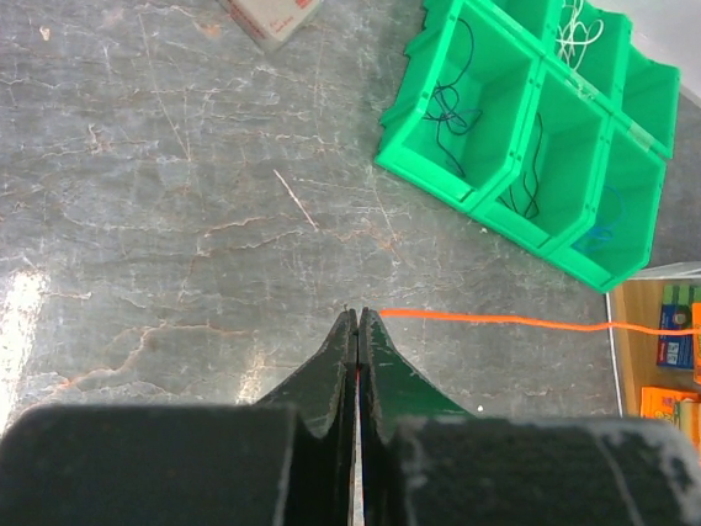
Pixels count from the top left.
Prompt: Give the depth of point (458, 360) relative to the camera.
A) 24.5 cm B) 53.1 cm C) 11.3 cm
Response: B)

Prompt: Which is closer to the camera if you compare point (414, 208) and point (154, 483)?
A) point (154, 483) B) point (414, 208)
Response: A)

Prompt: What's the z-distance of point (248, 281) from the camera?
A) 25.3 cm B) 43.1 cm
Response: B)

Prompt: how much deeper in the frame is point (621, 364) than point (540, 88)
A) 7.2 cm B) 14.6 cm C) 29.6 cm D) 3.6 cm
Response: B)

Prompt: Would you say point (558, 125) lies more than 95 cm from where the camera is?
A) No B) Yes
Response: A)

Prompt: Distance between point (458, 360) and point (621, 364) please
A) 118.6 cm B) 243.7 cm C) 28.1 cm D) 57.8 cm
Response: C)

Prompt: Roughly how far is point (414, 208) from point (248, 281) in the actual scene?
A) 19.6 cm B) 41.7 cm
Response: A)

